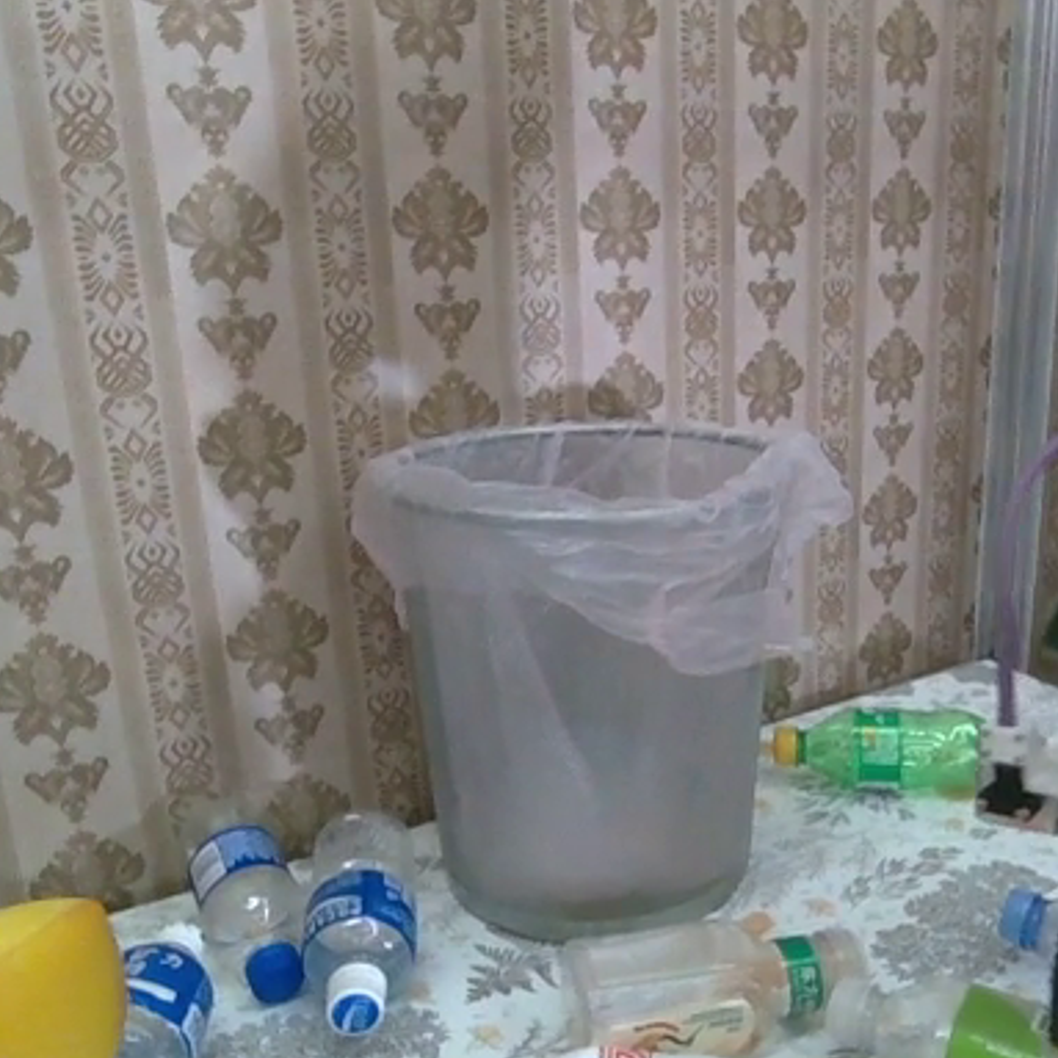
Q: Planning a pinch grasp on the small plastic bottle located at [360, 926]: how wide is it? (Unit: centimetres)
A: 6.0 cm
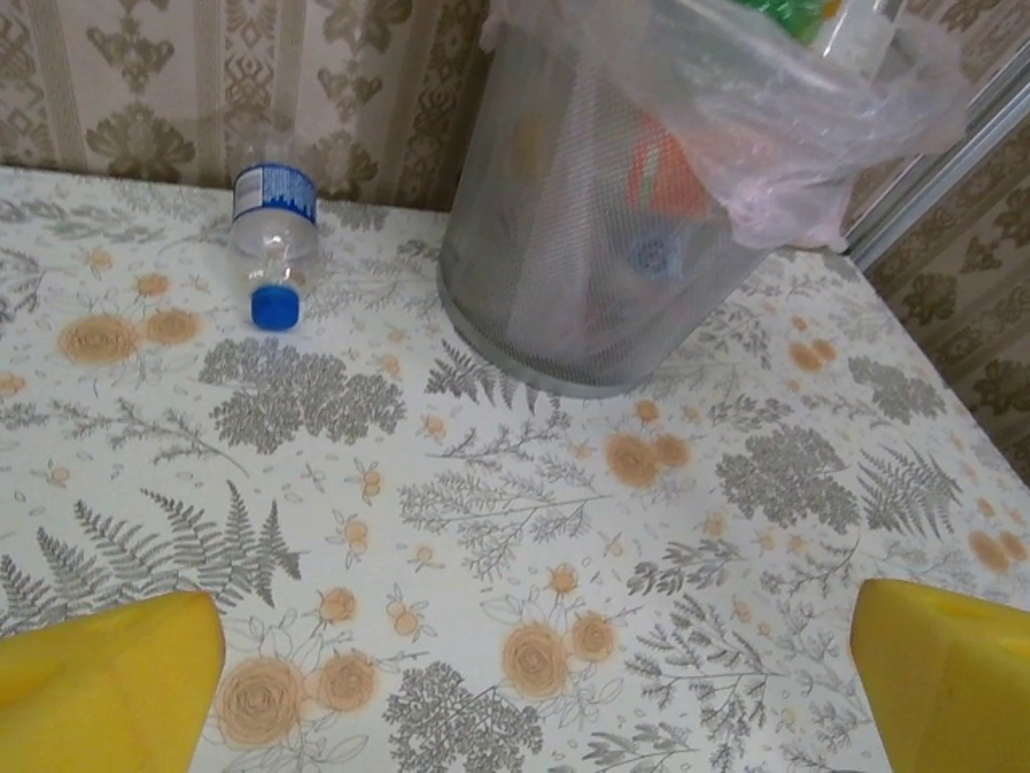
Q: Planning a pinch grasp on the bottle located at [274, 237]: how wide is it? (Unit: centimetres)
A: 5.5 cm
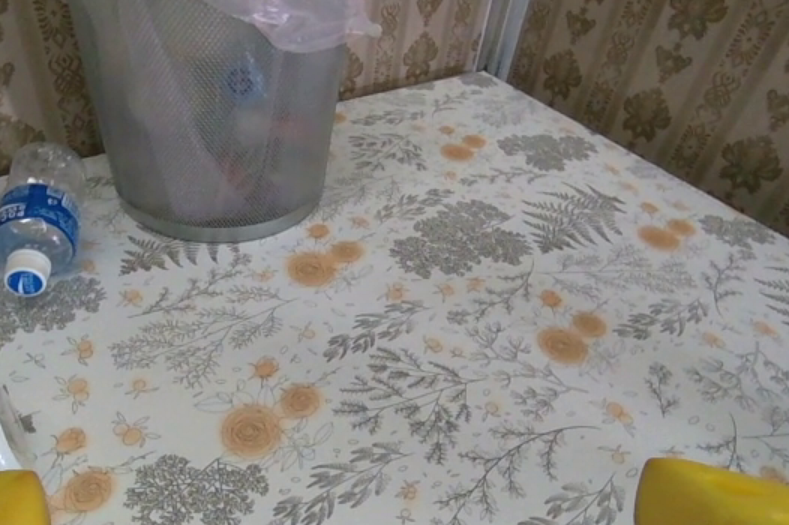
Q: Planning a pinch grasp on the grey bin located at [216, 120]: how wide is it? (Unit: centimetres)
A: 20.4 cm
